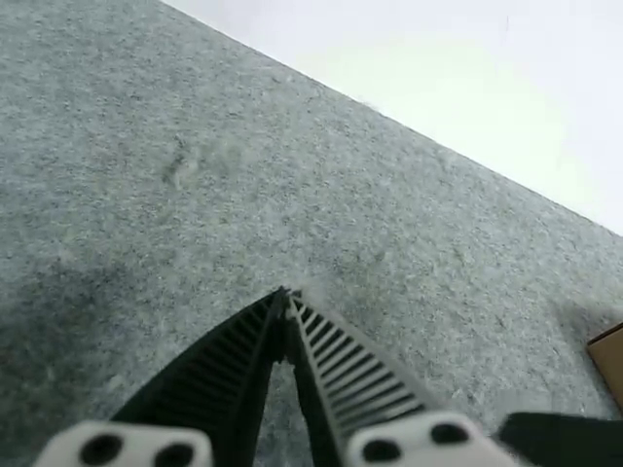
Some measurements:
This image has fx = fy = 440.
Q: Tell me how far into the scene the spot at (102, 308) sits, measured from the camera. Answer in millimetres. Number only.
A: 198
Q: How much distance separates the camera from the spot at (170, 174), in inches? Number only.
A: 10.6
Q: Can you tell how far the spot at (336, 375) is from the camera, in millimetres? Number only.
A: 96
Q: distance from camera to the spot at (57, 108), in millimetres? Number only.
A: 268
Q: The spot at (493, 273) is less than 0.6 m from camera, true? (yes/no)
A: Yes
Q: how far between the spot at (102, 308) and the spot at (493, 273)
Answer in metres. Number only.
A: 0.272
